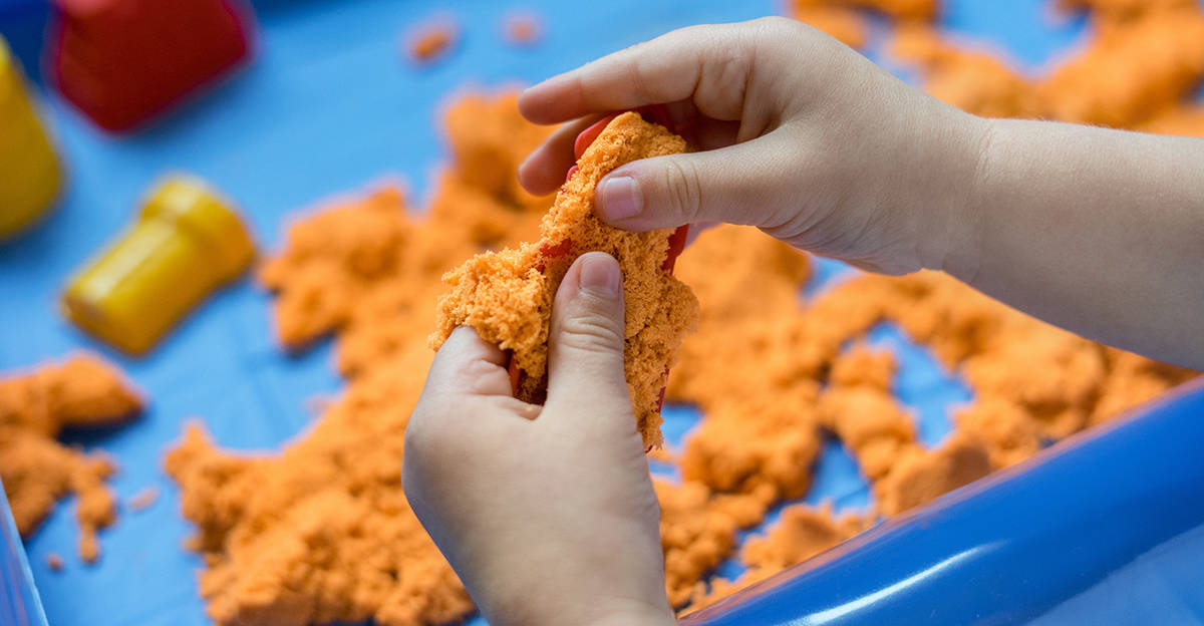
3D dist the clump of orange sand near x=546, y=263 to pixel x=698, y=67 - 5.9 cm
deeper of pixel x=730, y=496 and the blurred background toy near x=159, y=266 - The blurred background toy near x=159, y=266
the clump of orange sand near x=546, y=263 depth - 26.5 cm
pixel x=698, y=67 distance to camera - 28.2 cm
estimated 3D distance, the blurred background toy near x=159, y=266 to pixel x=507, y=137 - 12.0 cm
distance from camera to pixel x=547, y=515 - 24.1 cm
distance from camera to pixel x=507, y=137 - 41.3 cm
